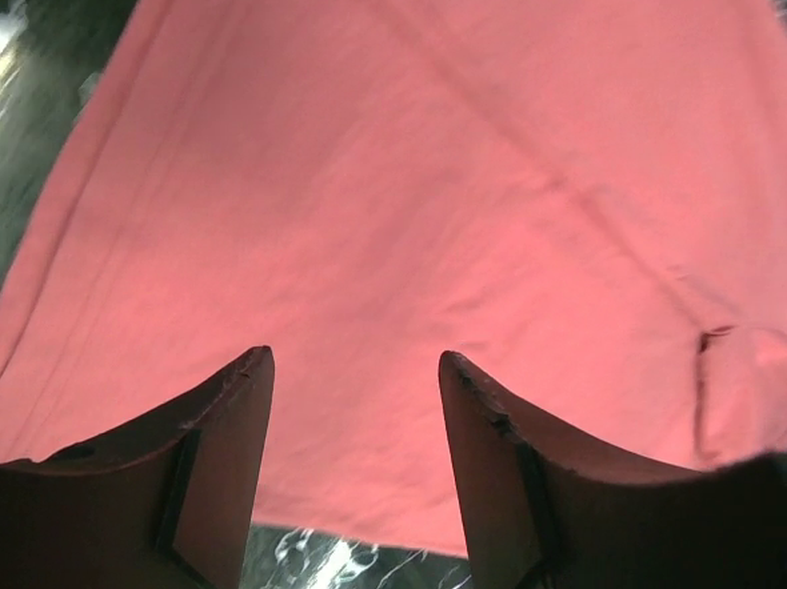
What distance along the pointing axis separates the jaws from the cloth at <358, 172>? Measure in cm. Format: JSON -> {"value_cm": 9.7}
